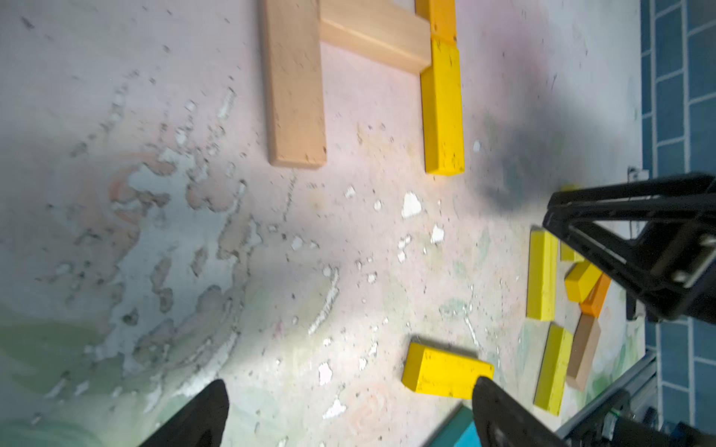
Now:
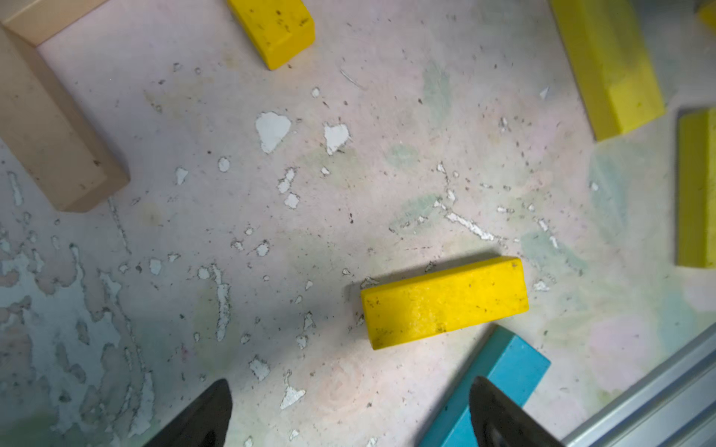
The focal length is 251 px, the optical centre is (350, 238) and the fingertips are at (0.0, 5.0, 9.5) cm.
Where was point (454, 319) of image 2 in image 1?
[457, 389]
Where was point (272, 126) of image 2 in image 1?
[411, 203]
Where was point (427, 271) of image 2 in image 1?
[446, 348]
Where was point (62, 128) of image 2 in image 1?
[317, 110]
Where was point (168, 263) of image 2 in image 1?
[307, 247]
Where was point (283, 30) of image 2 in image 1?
[451, 164]
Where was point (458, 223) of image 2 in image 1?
[468, 326]
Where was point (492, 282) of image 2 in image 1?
[480, 374]
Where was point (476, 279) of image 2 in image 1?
[475, 367]
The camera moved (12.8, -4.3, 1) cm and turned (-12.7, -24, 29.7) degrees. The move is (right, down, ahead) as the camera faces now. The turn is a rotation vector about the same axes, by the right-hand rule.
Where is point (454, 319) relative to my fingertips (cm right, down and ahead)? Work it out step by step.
Match in image 1: (457, 389)
Lens distortion: small
Without the rotation = (457, 389) rotated by (12.7, 24, -29.7) degrees = (672, 244)
Disparity in x = 672 − 454 = 218 px
Pixels from centre = 672 − 350 = 322 px
Depth = (focal length × move right − pixels from centre × move ahead) / disparity = (251 × 12.8 − 322 × 1) / 218 = (3212.8 − 322) / 218 = 2890.8 / 218 = 13.3 cm
Right of the camera ≈ 5.5 cm
Down from the camera ≈ 4.0 cm
From the fingertips = (right, down, depth) − fingertips = (5.5, 4.0, 13.3) − (0.0, 5.0, 9.5) = (5.5, -1.0, 3.8) cm
Between the fingers? no
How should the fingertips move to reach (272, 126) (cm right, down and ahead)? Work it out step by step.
Match in image 1: (411, 203)
Lens distortion: small
Without the rotation = (411, 203) rotated by (12.7, 24, -29.7) degrees = (496, 65)
Disparity in x = 496 − 272 = 224 px
Pixels from centre = 496 − 350 = 146 px
Depth = (focal length × move right − pixels from centre × move ahead) / disparity = (251 × 12.8 − 146 × 1) / 224 = (3212.8 − 146) / 224 = 3066.8 / 224 = 13.7 cm
Right of the camera ≈ -4.3 cm
Down from the camera ≈ -5.8 cm
From the fingertips = (right, down, depth) − fingertips = (-4.3, -5.8, 13.7) − (0.0, 5.0, 9.5) = (-4.3, -10.8, 4.2) cm
Between the fingers? no
